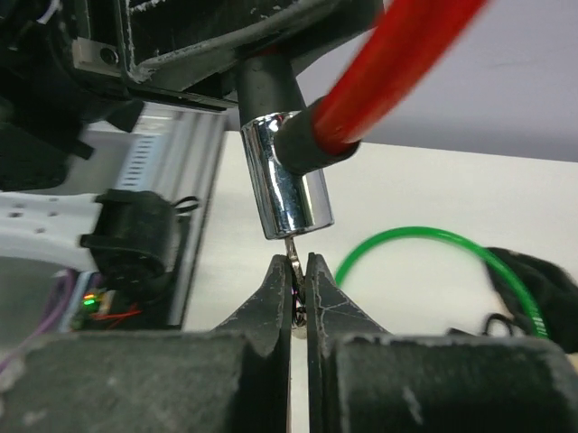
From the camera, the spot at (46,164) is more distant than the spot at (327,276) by 13.7 cm.
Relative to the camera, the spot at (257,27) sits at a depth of 11.9 cm.
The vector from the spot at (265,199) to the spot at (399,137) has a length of 59.9 cm.
